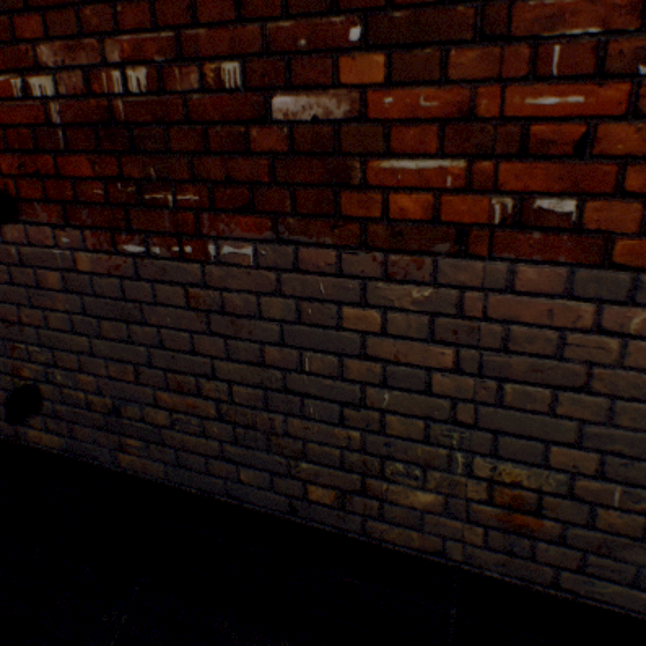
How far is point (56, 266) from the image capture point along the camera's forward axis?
7.18 feet

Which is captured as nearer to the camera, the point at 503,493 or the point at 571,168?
the point at 571,168

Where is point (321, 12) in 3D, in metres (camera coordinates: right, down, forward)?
(-0.01, -0.90, 1.42)

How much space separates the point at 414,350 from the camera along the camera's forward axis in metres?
1.76

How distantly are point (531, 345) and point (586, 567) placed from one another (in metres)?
0.83

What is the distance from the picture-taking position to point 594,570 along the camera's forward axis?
73.0 inches

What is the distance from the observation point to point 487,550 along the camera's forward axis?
198 cm

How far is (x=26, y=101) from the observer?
74.9 inches

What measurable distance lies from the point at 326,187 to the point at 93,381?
1475 millimetres

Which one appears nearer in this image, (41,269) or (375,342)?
(375,342)

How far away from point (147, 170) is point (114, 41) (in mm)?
438

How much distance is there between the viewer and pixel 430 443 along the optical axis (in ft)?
6.17

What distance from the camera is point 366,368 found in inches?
72.9

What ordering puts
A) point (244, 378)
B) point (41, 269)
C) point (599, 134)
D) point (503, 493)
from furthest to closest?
point (41, 269) → point (244, 378) → point (503, 493) → point (599, 134)

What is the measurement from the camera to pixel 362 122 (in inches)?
59.5

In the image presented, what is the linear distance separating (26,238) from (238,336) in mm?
1054

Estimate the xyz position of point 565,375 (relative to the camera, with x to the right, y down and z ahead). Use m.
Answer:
(0.73, 0.15, 1.61)

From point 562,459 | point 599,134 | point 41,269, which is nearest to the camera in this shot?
point 599,134

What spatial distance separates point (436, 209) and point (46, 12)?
1.53m

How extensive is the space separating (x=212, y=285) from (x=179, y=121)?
23.5 inches

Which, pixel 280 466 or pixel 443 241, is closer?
pixel 443 241

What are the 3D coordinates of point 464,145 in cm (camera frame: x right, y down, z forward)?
(40, -51, 144)

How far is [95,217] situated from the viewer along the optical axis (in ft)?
6.59
